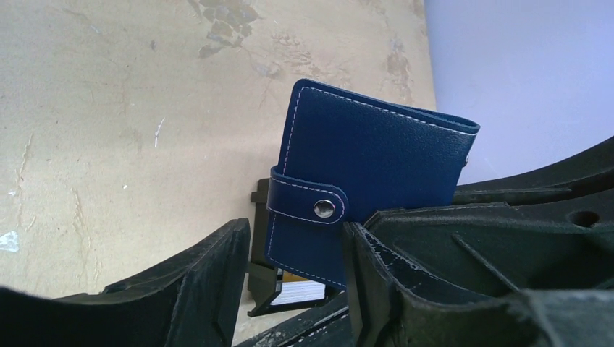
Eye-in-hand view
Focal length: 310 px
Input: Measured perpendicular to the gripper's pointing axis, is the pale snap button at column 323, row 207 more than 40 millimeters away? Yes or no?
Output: no
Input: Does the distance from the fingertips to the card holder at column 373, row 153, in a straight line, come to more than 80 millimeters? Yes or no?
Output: no
